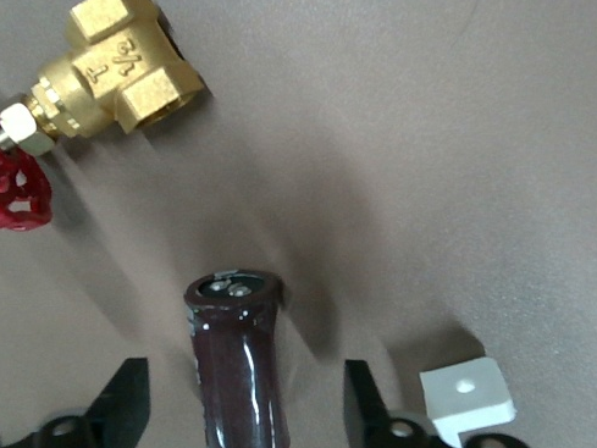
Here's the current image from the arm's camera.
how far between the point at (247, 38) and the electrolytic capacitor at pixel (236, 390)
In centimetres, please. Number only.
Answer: 10.6
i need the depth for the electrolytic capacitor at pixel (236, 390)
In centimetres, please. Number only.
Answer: 14.0
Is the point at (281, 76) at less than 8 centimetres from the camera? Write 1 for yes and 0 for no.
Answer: 0
